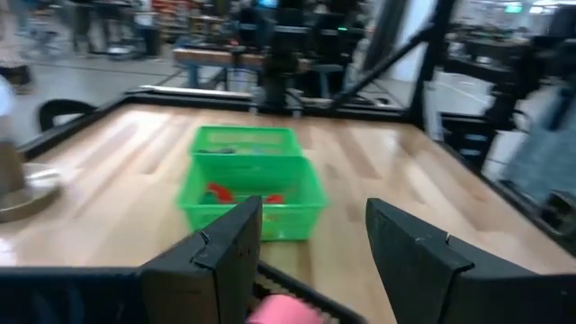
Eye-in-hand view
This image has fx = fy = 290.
Up-down offset from the TCP line to the pink tape roll, per the wrist camera, in inches? No need to be exact. Don't use digits.
down four inches
how much further forward from the gripper tips to the pink tape roll
In inches, please. No need to be exact. Don't use digits.
two inches
How far ahead along the tool axis is the green basket at [247, 140] from the TCP, in inches? No need to be exact. Don't use digits.
fourteen inches
Please report the left/right offset of the black basket at [274, 283] from the gripper. In inches, please. No need to be exact. Don't use digits.
left one inch
Find the left/right offset of the green basket at [247, 140] relative to the tips of the gripper. In inches, please. No need to be exact. Don't use digits.
left three inches
Side of the pink tape roll with respect to the end effector: left or right?
left
How much reach is still needed along the approach axis to get level with the black basket at [274, 283], in inches? No need to be exact. Don't use digits.
three inches
